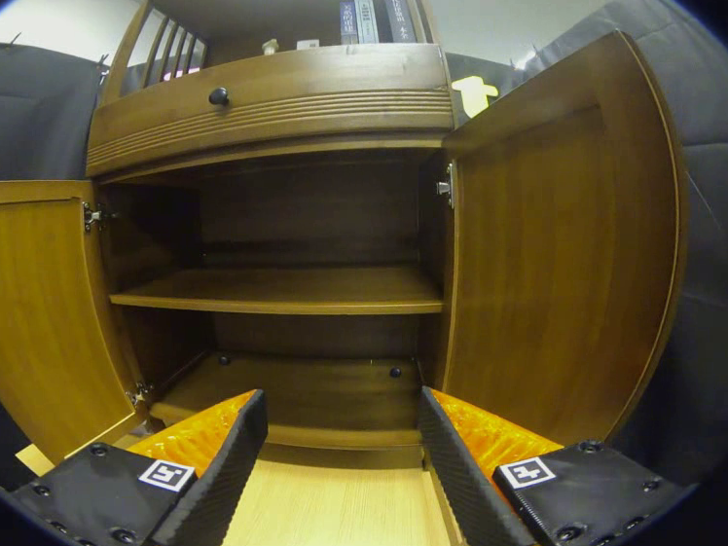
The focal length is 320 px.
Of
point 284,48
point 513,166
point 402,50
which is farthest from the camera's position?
point 284,48

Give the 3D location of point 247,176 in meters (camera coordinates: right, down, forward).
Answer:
(-0.286, -0.271, 0.701)

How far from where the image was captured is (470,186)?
27.5 centimetres

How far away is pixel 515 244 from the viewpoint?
199 mm

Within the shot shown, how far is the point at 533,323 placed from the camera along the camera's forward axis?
17.5cm

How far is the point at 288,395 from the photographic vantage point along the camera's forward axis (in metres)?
0.60

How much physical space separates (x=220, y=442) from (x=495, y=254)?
0.754ft

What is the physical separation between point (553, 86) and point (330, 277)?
1.549 feet

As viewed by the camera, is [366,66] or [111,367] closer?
[366,66]

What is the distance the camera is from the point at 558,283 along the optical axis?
0.483ft

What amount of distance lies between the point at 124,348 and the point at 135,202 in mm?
329

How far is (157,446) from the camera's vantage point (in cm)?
7.7

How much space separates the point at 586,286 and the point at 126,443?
2.658ft

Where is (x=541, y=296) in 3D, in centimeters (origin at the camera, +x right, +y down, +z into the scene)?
(10.7, 1.6, 16.6)

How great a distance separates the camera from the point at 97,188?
371mm

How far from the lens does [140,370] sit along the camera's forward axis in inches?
19.07

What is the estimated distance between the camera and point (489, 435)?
0.09 meters

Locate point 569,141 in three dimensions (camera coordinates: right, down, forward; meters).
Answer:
(0.102, -0.071, 0.115)

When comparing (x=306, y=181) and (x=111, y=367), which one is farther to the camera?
(x=306, y=181)

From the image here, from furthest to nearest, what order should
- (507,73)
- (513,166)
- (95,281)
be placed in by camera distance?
1. (507,73)
2. (95,281)
3. (513,166)

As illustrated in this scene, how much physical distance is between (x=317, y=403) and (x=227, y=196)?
59.6cm

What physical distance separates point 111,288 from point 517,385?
24.15 inches

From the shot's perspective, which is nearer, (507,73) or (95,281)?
(95,281)
